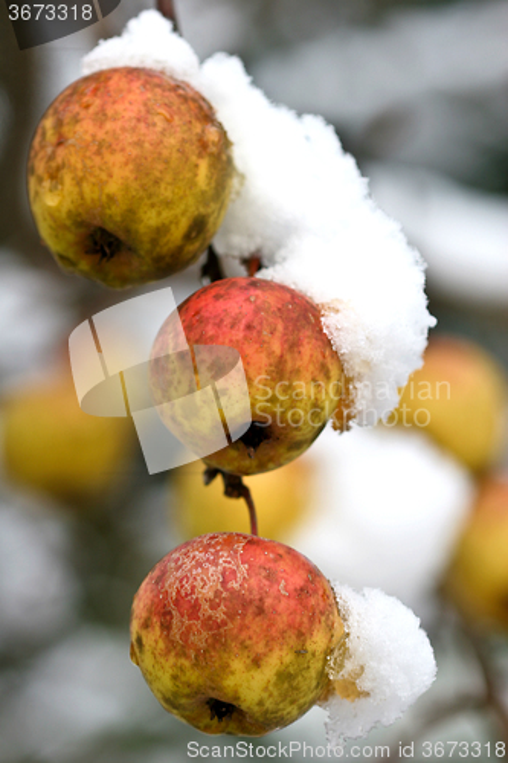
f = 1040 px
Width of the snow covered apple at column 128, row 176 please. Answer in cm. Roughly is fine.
Just about 6cm.
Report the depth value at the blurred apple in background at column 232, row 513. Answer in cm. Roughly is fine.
That's 48cm.
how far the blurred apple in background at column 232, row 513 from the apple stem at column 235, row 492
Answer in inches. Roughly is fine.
I'd say 8in.
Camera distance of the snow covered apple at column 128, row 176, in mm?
About 273mm.
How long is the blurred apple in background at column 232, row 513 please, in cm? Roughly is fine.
Roughly 7cm.
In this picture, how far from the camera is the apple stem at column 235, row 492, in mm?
Roughly 288mm from the viewpoint.
